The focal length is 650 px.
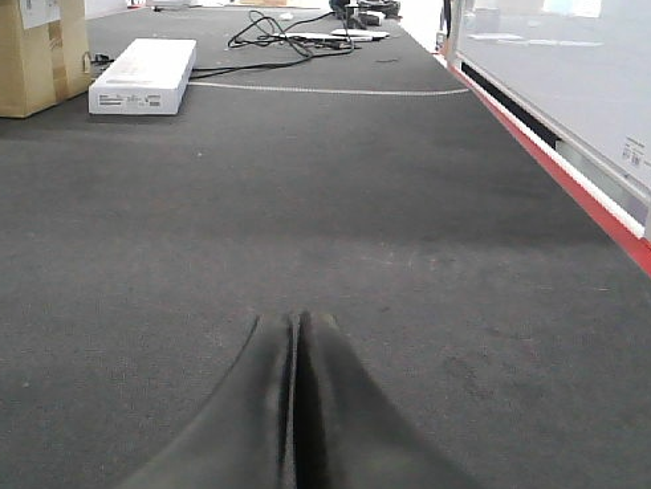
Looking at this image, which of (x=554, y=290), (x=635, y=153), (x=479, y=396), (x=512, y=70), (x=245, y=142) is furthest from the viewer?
(x=512, y=70)

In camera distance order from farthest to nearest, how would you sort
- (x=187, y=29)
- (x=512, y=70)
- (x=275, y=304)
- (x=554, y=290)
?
(x=187, y=29) > (x=512, y=70) > (x=554, y=290) > (x=275, y=304)

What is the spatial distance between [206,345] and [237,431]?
377 millimetres

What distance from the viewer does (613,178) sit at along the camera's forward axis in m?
0.757

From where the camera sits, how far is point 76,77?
3.653ft

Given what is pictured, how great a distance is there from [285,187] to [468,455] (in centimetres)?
43.7

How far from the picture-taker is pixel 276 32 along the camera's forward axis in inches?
84.56

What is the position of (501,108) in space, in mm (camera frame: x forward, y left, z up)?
(1166, -312, 243)

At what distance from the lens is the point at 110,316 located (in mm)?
473

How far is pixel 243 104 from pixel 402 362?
79.4cm

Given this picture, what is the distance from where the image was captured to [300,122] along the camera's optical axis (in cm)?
102.5

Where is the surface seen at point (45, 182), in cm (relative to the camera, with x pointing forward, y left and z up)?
(72.4, 31.5, 7.0)

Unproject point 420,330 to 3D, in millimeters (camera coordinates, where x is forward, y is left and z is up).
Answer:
(476, -68, -61)

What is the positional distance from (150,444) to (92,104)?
0.781 m

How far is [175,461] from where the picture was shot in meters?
0.073

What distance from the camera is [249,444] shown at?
76 mm

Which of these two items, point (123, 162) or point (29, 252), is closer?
point (29, 252)

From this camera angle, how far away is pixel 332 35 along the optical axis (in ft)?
7.120

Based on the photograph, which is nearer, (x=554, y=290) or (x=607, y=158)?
(x=554, y=290)

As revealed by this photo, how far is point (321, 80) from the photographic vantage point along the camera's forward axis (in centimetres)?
137.9

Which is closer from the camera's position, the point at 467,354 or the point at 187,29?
the point at 467,354

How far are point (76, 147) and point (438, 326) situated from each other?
58.1 cm

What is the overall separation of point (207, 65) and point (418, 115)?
2.041 feet
